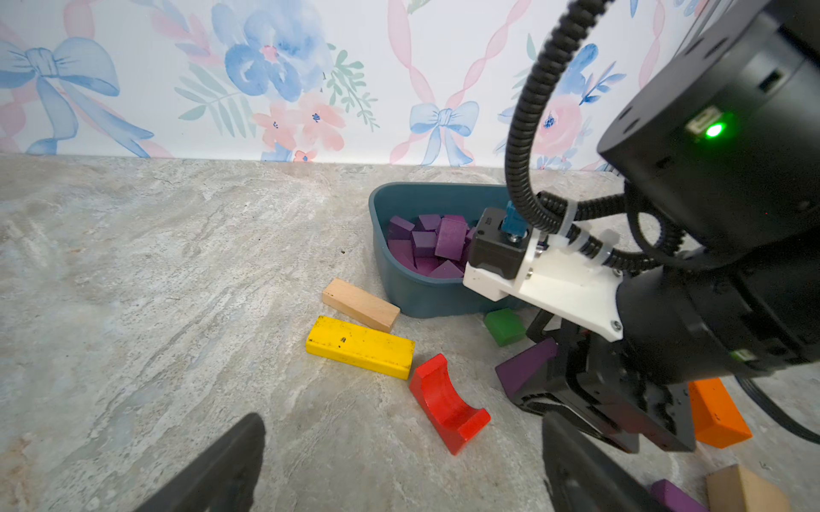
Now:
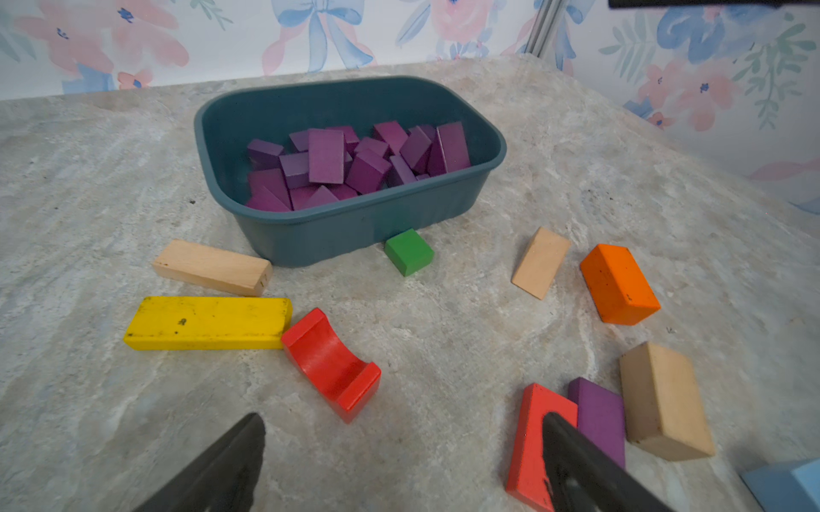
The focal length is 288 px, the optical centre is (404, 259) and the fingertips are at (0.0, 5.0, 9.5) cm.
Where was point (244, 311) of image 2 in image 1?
[384, 343]
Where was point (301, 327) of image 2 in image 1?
[429, 366]
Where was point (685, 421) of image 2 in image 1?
out of view
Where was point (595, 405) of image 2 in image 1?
[682, 509]
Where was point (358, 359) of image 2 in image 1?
[467, 404]
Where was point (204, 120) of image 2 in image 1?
[374, 198]
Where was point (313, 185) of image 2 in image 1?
[435, 257]
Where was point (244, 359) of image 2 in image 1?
[377, 380]
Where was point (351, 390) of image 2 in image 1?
[466, 428]
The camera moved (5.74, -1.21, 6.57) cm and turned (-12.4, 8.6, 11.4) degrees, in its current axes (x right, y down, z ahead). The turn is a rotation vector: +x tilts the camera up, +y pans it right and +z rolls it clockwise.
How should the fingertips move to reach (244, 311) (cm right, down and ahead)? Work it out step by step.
In image 1: (384, 343)
Lens distortion: small
Corrected for the turn = (384, 343) rotated by (12.4, -8.6, -11.4) degrees = (352, 286)
Disparity in x = 352 - 244 = 108 px
Pixels from centre = 352 - 404 = -52 px
Depth = (focal length * move right - pixels from centre * move ahead) / disparity = (288 * 5.74 - (-52) * 6.57) / 108 = (1653.12 - (-341.64)) / 108 = 1994.76 / 108 = 18.5 cm
Right of the camera: about -10.3 cm
Down from the camera: about 3.1 cm
From the fingertips = (right, down, depth) - fingertips = (-10.3, 3.1, 18.5) - (0.0, 5.0, 9.5) = (-10.3, -1.9, 9.0) cm
Would the fingertips close on that exact spot? no
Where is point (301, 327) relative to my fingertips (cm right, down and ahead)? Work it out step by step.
In image 1: (429, 366)
Lens distortion: small
Corrected for the turn = (429, 366) rotated by (12.4, -8.6, -11.4) degrees = (399, 297)
Disparity in x = 399 - 301 = 98 px
Pixels from centre = 399 - 404 = -5 px
Depth = (focal length * move right - pixels from centre * move ahead) / disparity = (288 * 5.74 - (-5) * 6.57) / 98 = (1653.12 - (-32.85)) / 98 = 1685.97 / 98 = 17.2 cm
Right of the camera: about -6.1 cm
Down from the camera: about 3.8 cm
From the fingertips = (right, down, depth) - fingertips = (-6.1, 3.8, 17.2) - (0.0, 5.0, 9.5) = (-6.1, -1.2, 7.7) cm
Would the fingertips close on that exact spot? no
